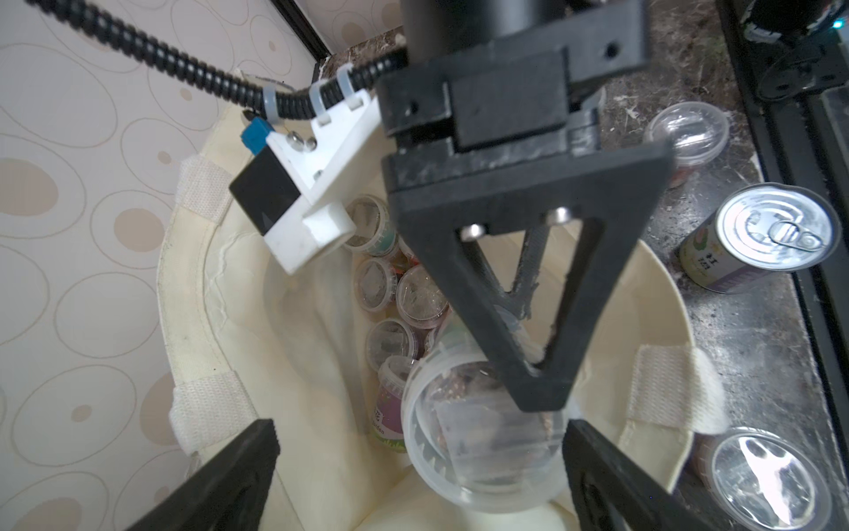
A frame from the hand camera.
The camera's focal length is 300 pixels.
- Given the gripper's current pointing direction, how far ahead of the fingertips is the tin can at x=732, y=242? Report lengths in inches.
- Along where the gripper points, the separation between its tips and the tin can at x=732, y=242 is 6.9 inches.
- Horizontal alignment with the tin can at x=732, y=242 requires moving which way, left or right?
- To bring the tool in line with the tin can at x=732, y=242, nudge it right.
